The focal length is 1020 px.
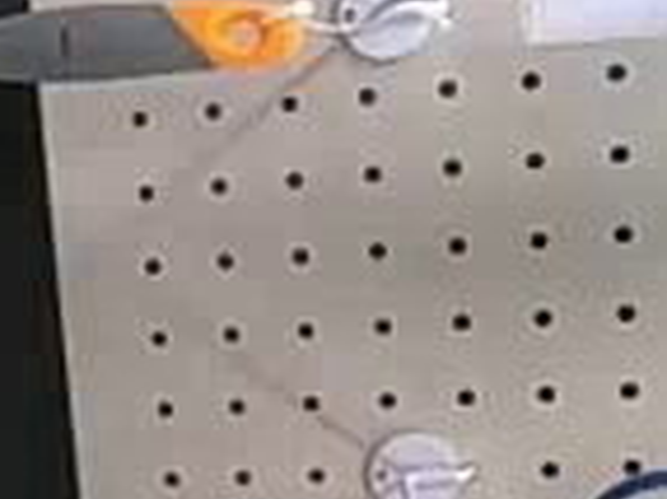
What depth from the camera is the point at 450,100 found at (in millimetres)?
387

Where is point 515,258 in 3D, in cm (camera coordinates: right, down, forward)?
(6.4, 0.4, 39.4)

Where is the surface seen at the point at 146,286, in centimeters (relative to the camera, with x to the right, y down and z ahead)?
(-7.4, 1.5, 39.5)

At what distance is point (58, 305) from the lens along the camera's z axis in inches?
15.99

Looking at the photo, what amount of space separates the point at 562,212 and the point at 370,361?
0.088 meters

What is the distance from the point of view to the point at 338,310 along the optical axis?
0.396m

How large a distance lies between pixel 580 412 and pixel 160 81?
200 mm

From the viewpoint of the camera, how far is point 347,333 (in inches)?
15.63

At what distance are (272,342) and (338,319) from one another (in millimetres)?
27

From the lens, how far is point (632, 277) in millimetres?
395

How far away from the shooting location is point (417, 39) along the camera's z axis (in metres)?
0.381

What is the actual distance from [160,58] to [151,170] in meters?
0.094

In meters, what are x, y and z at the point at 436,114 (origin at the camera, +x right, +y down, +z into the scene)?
(0.035, -0.050, 0.387)

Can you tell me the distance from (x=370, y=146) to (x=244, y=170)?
0.048 meters

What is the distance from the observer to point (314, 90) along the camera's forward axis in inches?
15.21

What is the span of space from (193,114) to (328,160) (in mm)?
54

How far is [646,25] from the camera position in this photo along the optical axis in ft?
0.963

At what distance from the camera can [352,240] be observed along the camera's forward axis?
0.393 m
